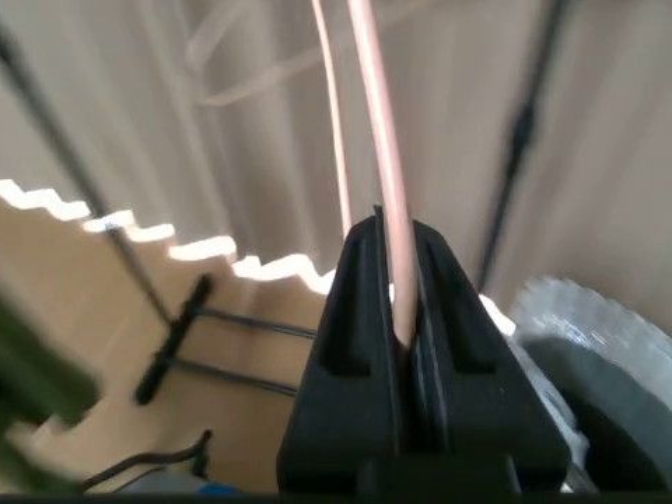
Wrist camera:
The vector from the surface at (224, 154) to the surface at (209, 254) has a length of 39.3 centimeters.
Of the pair the surface at (343, 45) and the surface at (163, 249), the one farther out is the surface at (163, 249).
Seen from the camera, the surface at (128, 115) lies at a depth of 102.3 centimeters.
The surface at (209, 254) has a depth from the camera of 136.2 centimeters.
The surface at (305, 245) sits 126.1 centimeters from the camera.
The image puts the surface at (251, 345) at a depth of 119.3 centimeters.
A string stretched from the surface at (128, 115) to the surface at (343, 45) would measure 53.7 centimeters.
The surface at (224, 154) has a depth from the camera of 106.5 centimeters.
